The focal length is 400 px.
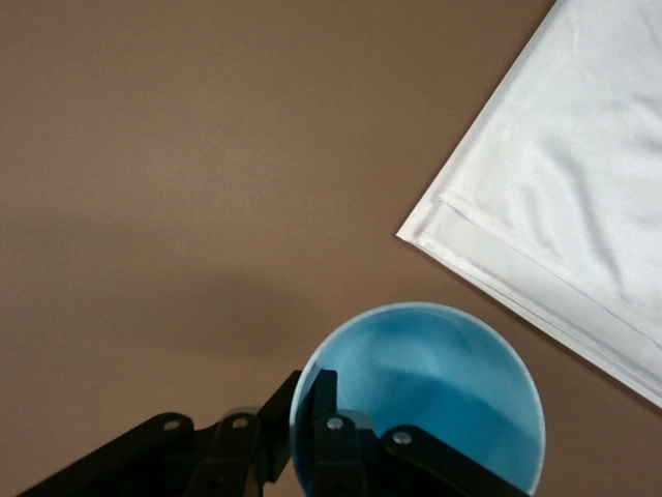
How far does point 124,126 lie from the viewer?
0.34m

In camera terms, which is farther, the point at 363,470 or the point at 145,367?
the point at 145,367

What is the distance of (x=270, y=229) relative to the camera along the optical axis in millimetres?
334

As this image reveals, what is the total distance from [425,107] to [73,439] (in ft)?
1.38

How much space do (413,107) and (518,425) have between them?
0.819 feet

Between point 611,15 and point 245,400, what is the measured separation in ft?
1.38

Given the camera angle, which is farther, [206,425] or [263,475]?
[206,425]

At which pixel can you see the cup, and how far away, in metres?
[434,383], 0.192 metres

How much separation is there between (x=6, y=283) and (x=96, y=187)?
121 millimetres

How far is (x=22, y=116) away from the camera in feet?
1.14

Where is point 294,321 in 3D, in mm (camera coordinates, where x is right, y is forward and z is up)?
(-34, 337, -57)

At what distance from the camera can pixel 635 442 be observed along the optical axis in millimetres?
319

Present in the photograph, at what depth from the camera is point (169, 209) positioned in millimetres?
341

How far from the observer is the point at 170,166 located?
33.9cm

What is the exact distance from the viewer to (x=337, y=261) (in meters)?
0.33

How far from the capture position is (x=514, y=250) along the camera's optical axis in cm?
31.6

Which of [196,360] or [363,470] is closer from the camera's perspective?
[363,470]

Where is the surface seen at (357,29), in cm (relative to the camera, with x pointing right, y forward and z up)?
(1.8, 32.0, 17.9)
